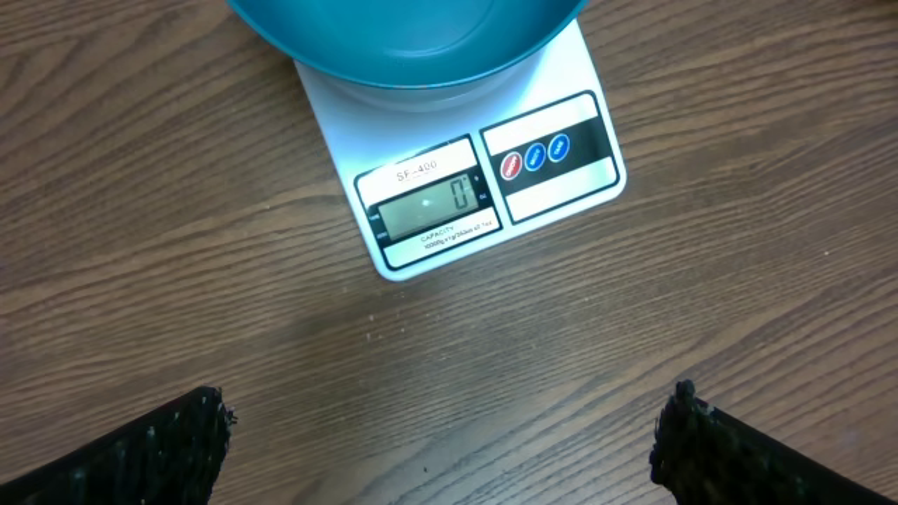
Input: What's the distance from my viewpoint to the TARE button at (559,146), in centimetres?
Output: 25.3 cm.
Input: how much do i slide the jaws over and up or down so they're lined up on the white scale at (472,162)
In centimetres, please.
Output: Right 1.2 cm, up 0.8 cm.
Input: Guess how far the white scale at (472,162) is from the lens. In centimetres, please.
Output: 24.9 cm.
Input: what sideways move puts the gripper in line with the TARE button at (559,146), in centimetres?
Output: Right 6.0 cm.
